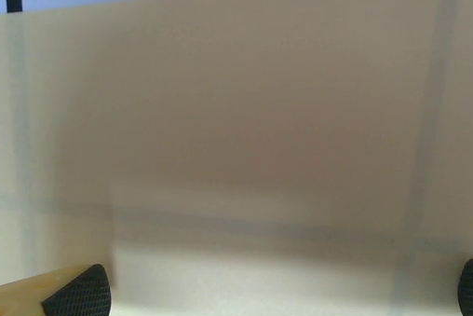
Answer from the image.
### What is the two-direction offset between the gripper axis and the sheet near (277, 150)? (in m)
Left by 0.002 meters, then up by 0.031 meters.

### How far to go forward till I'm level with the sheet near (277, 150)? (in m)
0.012 meters.

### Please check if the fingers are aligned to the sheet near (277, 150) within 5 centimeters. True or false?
True.

